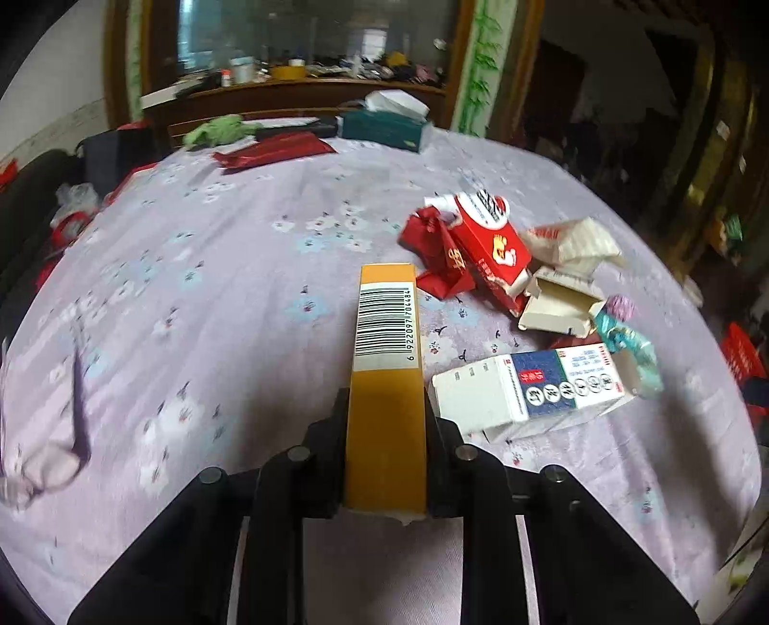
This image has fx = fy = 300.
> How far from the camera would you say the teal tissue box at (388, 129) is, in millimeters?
415 millimeters
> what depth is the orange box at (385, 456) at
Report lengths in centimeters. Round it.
8 centimeters
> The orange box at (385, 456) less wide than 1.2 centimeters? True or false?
false
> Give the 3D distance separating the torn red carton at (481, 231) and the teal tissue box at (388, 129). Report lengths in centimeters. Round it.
35 centimeters
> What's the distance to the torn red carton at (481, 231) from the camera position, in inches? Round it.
7 inches
